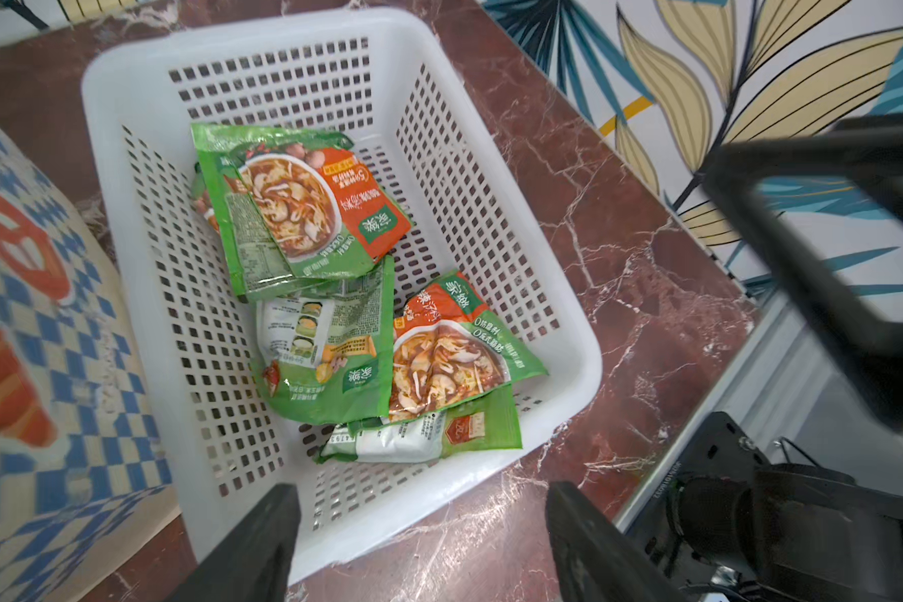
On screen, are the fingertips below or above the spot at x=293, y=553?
Above

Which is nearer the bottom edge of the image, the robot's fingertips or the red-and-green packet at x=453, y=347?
The robot's fingertips

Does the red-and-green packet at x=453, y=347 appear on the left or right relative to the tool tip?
Right

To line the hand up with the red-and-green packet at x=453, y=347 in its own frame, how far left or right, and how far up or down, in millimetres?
25 mm to the right and 66 mm down

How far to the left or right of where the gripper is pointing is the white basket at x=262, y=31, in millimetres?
126 mm to the left

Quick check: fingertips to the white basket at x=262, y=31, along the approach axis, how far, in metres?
0.271 m

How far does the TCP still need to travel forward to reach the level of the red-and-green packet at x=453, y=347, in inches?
6.7 in

